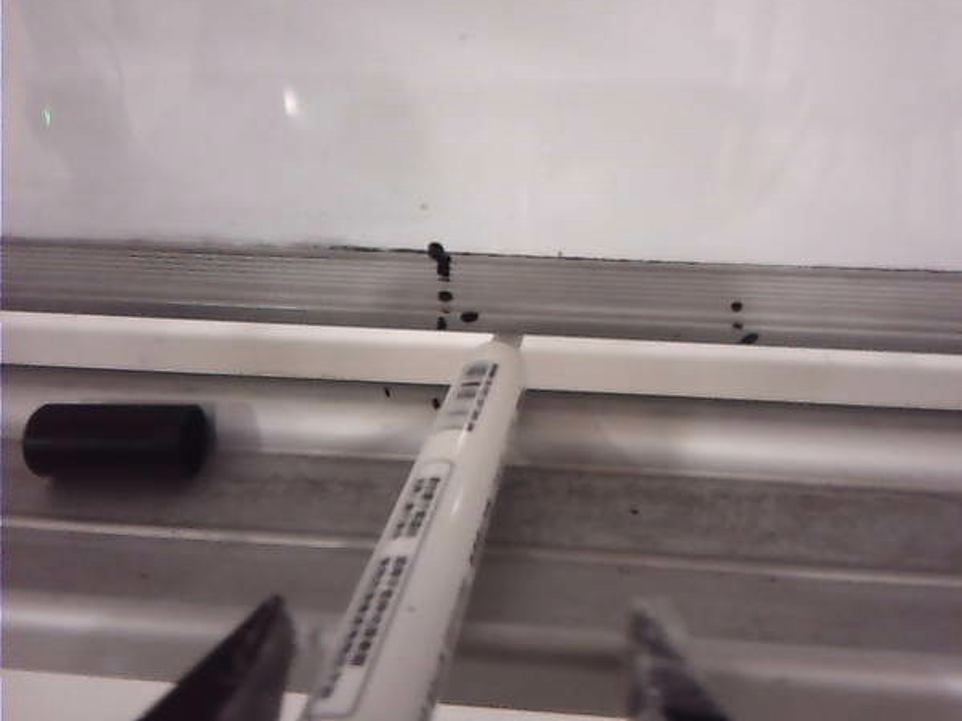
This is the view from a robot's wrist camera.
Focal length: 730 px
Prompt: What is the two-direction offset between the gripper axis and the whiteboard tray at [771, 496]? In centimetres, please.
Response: right by 5.7 cm / down by 2.2 cm

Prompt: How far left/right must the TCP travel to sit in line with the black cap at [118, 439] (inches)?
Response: left by 2.9 in

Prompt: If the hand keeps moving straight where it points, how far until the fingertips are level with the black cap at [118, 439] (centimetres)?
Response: 5.1 cm

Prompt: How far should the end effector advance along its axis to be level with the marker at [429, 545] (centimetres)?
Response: 0.9 cm

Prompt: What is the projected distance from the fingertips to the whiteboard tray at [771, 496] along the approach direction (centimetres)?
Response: 4.6 cm

